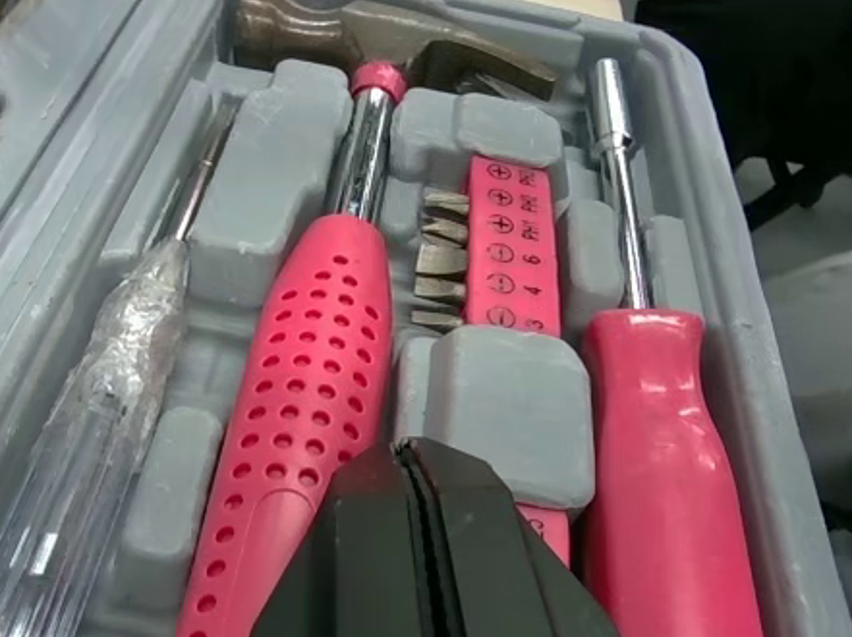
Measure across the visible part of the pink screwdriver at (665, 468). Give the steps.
True span: about 2.0 cm
Edges: (595, 482), (726, 457)
Span in the image = sqrt((726 - 595)^2 + (482 - 457)^2) = 133 px
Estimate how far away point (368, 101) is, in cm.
15.6
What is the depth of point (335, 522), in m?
0.078
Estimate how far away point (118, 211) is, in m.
0.120
